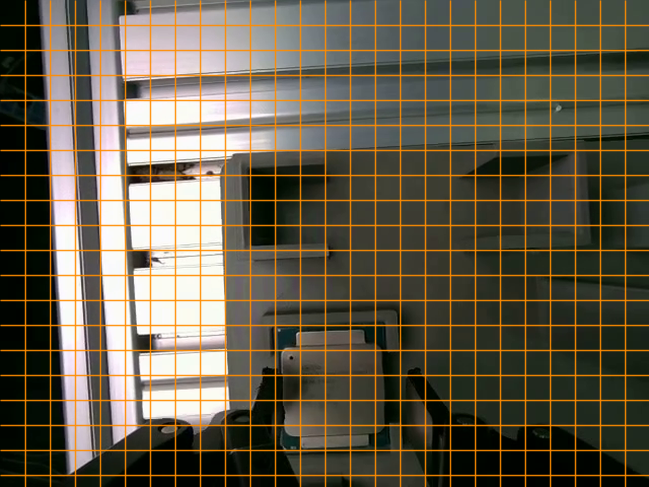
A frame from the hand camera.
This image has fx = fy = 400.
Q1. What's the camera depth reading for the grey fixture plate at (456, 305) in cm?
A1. 18.0

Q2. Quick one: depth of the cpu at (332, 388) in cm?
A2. 16.5

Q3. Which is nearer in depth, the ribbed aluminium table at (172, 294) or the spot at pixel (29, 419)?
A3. ribbed aluminium table at (172, 294)

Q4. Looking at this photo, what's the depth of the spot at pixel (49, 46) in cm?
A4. 18.7

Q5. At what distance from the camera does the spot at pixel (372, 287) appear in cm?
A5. 18.0

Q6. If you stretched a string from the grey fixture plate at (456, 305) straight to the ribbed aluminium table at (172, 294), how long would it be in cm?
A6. 13.0

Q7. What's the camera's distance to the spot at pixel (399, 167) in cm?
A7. 18.1

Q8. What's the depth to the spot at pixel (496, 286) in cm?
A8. 18.0

